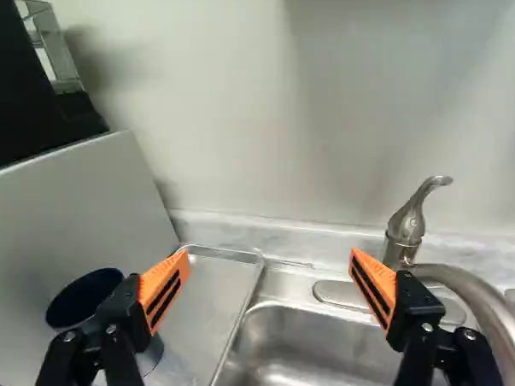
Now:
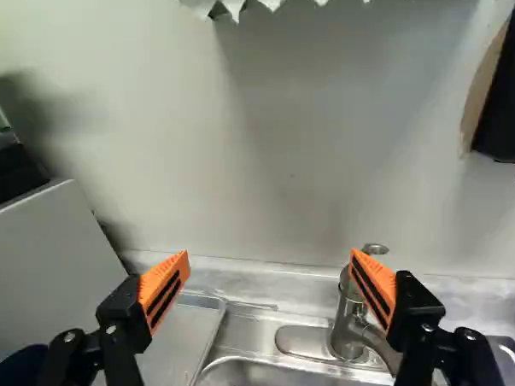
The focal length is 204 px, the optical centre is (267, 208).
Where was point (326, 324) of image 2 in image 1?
hidden
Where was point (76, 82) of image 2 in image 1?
[136, 35]
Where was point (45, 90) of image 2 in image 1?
[105, 45]
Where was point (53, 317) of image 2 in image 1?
[114, 253]
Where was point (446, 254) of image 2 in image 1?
[494, 212]
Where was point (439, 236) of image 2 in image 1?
[489, 192]
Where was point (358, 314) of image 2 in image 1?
[405, 259]
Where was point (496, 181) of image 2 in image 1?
out of view
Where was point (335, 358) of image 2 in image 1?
hidden
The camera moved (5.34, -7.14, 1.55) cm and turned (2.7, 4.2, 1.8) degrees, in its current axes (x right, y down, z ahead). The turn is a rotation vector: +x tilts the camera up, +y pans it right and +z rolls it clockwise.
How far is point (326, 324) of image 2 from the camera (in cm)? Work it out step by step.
In image 1: hidden, so can't triangulate
Estimated depth ≈ 41.4 cm
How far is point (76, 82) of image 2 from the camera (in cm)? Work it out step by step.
In image 1: (136, 35)
Lens distortion: too large to triangulate
Estimated depth ≈ 33.3 cm
